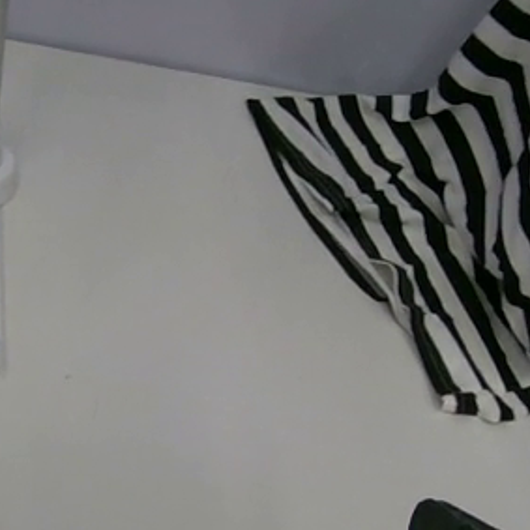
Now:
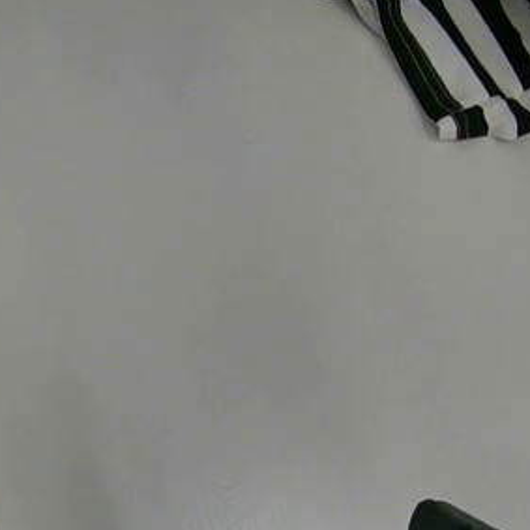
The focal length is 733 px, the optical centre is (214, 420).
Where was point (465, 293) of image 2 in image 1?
hidden
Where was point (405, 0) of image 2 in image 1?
[428, 314]
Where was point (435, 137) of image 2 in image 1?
[439, 407]
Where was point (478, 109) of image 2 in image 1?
[472, 395]
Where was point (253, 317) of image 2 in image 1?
[288, 499]
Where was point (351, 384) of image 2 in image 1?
out of view
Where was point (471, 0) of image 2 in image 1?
[473, 325]
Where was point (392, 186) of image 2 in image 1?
[404, 432]
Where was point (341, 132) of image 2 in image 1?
[372, 387]
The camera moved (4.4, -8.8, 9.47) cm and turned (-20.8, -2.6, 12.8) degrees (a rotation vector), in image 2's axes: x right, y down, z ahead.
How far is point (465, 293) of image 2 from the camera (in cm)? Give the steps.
In image 1: hidden, so can't triangulate
Depth by eye ≈ 42.7 cm
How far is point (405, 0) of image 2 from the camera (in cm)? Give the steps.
In image 1: (428, 314)
Lens distortion: too large to triangulate
Depth by eye ≈ 45.4 cm
